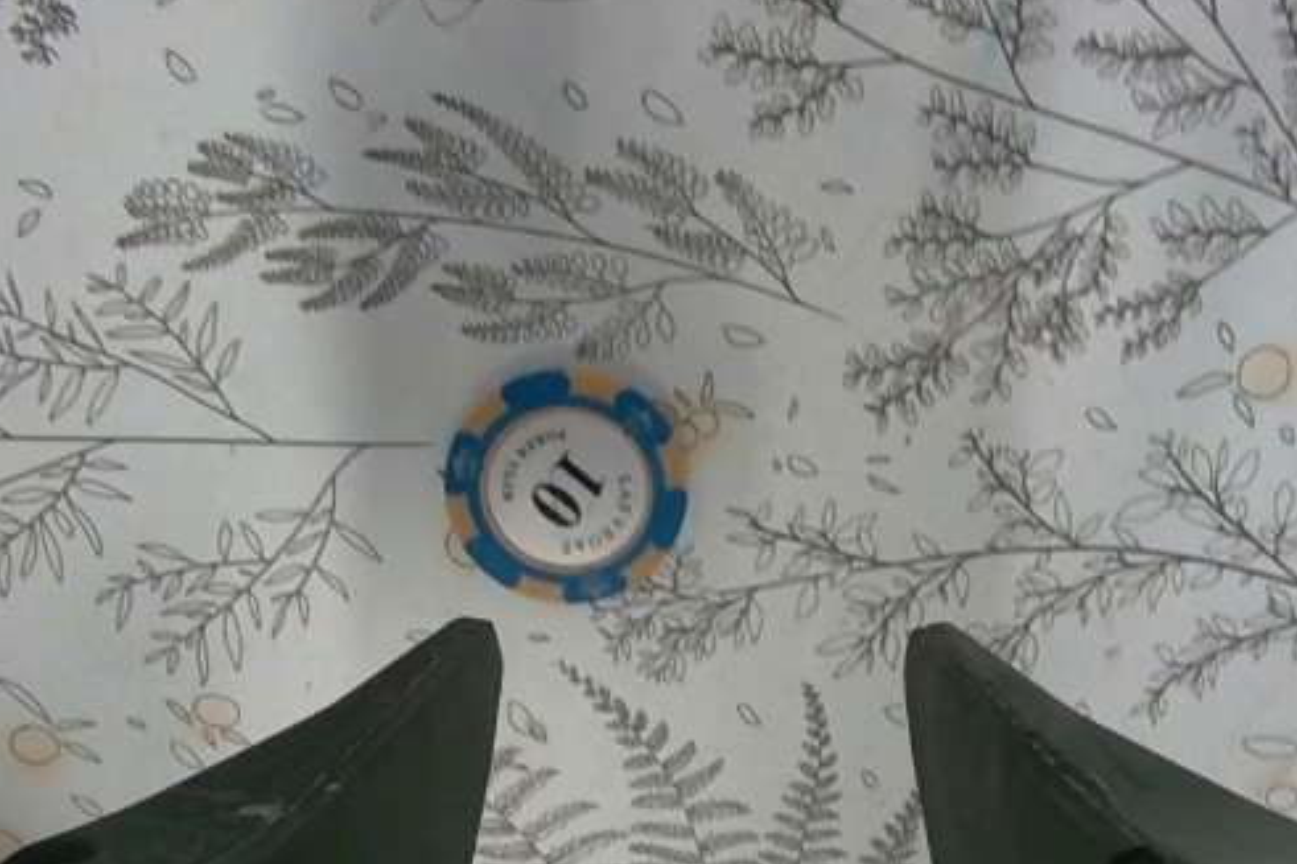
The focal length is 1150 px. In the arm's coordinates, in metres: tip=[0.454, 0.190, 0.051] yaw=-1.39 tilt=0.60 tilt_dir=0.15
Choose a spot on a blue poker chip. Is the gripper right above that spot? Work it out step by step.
Blue poker chip: pixel (566, 458)
Spot straight below the gripper: (696, 540)
Gap right in the image ≈ -0.022 m
Gap up in the image ≈ 0.015 m
Image right, in the arm's axes = (cos(yaw), sin(yaw)) = (cos(-1.39), sin(-1.39)) = (0.180, -0.984)
Image up, in the arm's axes = (-sin(yaw), cos(yaw)) = (0.984, 0.180)
Move = gap right × image right + gap up × image up = -0.022 × (0.180, -0.984) + 0.015 × (0.984, 0.180) = (0.011, 0.024) m
Target = tip + move = (0.454, 0.190) + (0.011, 0.024) = (0.465, 0.214) m
Length of the move = √(0.011² + 0.024²) = 0.026 m
Lined up (within 0.02 m)? 0.026 ≥ 0.02, so no
